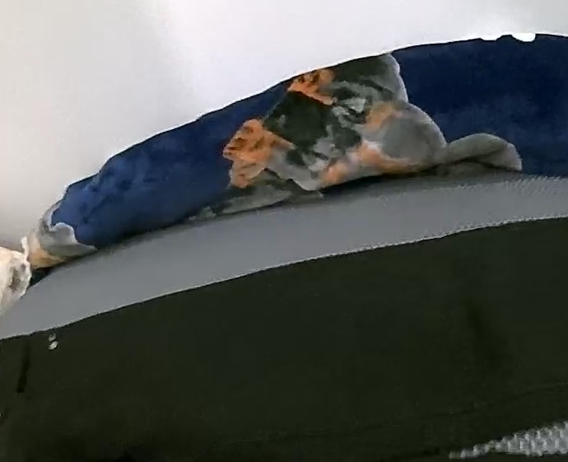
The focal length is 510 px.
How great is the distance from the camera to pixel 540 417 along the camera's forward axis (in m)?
0.215

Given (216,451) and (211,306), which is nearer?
(216,451)

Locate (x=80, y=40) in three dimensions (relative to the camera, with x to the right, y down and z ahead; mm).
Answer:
(-287, -274, 633)

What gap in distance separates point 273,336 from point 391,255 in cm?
11.1

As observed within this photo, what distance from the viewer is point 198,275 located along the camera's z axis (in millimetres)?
490

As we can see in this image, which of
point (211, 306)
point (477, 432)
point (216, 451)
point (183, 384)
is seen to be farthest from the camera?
point (211, 306)

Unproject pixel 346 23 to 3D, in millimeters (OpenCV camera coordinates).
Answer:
(53, -227, 519)

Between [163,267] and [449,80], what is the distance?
0.339 metres

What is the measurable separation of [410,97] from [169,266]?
29.2 centimetres

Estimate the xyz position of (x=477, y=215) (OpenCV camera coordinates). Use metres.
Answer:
(0.155, -0.017, 0.397)

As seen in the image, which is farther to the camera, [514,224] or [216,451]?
[514,224]

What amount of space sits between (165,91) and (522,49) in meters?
0.418

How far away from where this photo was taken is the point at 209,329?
383mm

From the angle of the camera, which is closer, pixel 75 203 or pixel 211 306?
pixel 211 306

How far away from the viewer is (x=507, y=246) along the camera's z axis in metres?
0.342

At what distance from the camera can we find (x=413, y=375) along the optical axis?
0.885 ft

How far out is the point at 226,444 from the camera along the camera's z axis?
27.2 centimetres

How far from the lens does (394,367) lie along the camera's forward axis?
279mm

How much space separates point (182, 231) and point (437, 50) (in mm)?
341

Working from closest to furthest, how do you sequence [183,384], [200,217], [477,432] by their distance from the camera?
[477,432], [183,384], [200,217]

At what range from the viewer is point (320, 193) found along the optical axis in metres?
0.531

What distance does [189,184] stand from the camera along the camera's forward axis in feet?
1.836

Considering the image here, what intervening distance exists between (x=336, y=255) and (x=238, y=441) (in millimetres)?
186
